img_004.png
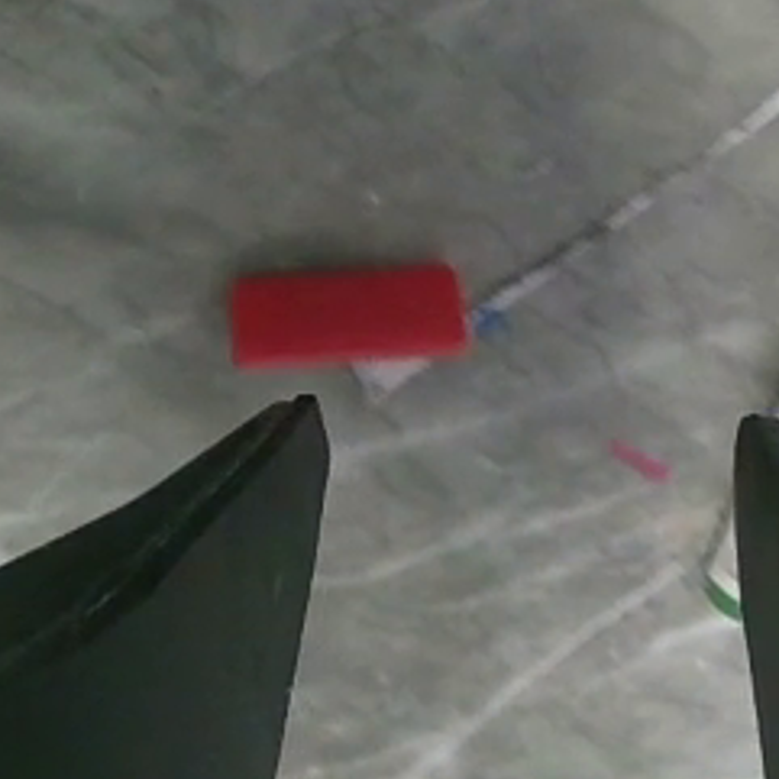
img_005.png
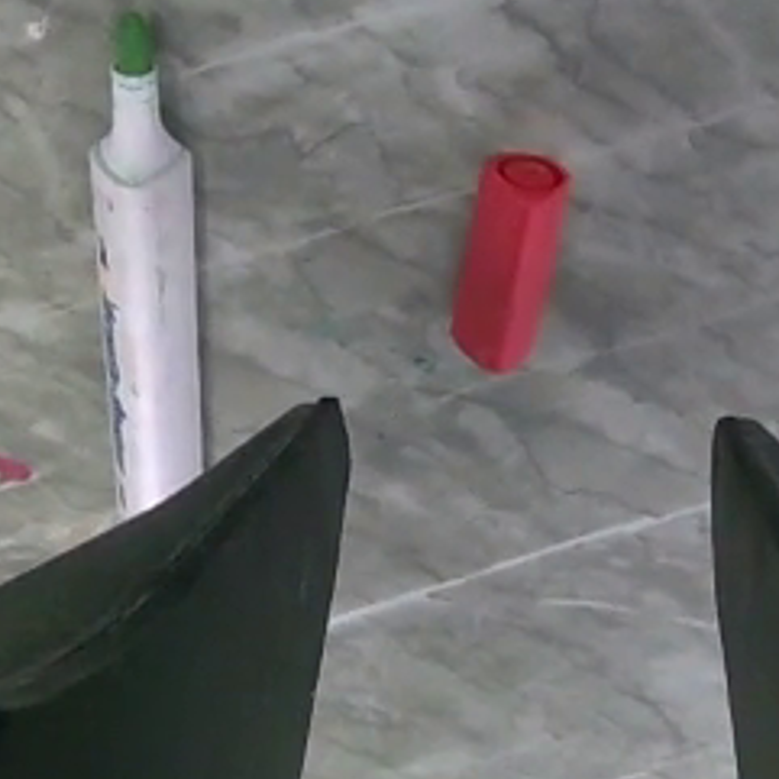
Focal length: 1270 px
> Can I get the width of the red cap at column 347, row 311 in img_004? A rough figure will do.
13 mm
